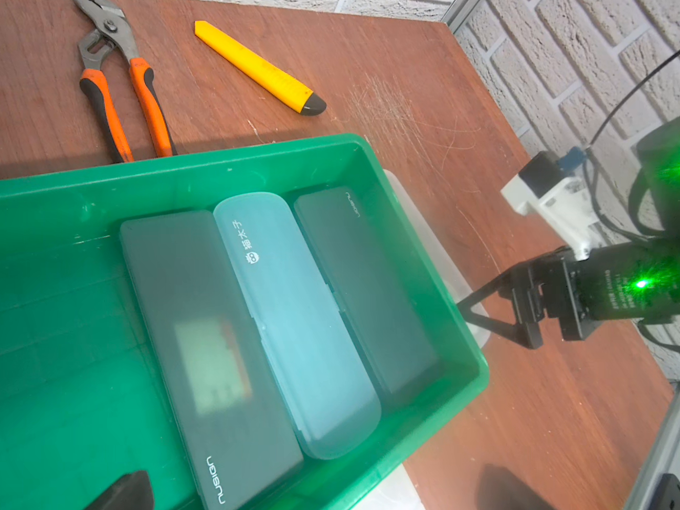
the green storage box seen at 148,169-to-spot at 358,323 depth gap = 74 mm
